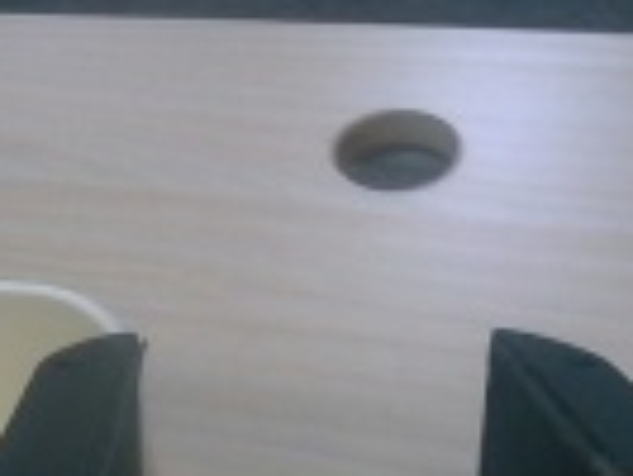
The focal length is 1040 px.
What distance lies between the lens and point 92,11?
68.51 inches

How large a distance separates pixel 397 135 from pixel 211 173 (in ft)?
0.25

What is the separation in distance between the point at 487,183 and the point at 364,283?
68 mm

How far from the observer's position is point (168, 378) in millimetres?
346

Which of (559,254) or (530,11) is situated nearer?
(559,254)

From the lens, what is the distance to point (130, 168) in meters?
0.43

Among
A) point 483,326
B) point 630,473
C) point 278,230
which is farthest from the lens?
point 278,230

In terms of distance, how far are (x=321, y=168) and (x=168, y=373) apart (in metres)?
0.11

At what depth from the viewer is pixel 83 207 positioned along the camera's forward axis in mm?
412

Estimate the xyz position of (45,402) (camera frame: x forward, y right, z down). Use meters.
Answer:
(0.085, -0.023, 0.014)

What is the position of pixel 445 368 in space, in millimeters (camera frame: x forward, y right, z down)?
(340, 41, 43)

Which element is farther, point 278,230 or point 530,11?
point 530,11

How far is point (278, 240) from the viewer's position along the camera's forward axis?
39.0cm

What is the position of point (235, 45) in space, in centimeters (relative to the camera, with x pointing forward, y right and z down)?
(48.4, -3.8, -8.8)

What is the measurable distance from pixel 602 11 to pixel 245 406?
141.5cm

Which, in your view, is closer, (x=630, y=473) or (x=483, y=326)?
(x=630, y=473)

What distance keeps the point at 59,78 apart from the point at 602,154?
0.24 m

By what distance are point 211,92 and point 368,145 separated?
7.9 cm

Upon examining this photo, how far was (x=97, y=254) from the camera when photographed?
0.39m

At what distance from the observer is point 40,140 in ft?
1.46

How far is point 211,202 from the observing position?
40.7 cm

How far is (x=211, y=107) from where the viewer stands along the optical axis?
45.2 cm

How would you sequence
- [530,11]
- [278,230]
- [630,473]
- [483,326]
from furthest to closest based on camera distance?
[530,11]
[278,230]
[483,326]
[630,473]
